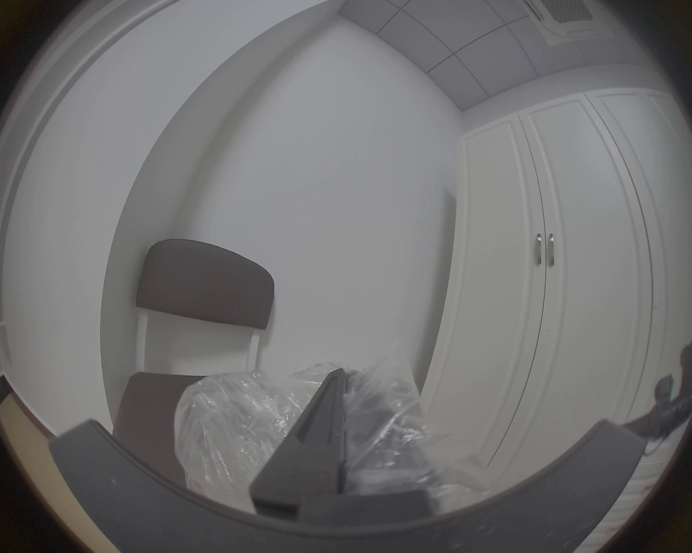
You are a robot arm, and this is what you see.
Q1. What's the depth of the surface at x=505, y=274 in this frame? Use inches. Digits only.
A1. 22

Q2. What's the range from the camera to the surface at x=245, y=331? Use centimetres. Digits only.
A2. 56

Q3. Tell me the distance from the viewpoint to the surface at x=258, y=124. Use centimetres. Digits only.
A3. 55

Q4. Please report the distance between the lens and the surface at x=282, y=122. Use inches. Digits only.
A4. 23

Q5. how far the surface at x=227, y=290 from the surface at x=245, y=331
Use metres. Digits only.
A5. 0.18

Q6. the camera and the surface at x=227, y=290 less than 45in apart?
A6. yep

